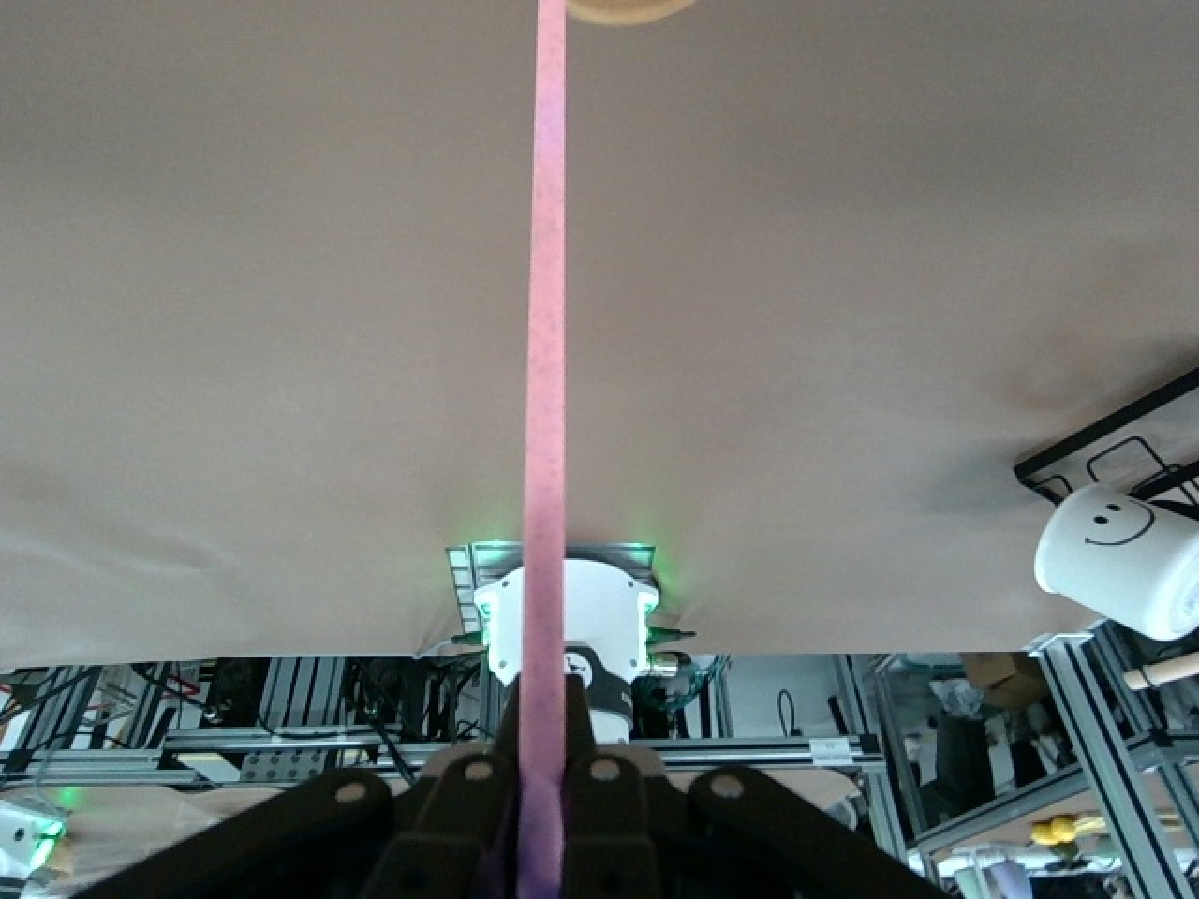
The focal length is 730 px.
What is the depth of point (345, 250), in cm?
41.8
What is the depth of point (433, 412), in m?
0.533
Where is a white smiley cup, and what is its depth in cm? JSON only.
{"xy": [1117, 553], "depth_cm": 50.0}
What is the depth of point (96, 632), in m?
0.804
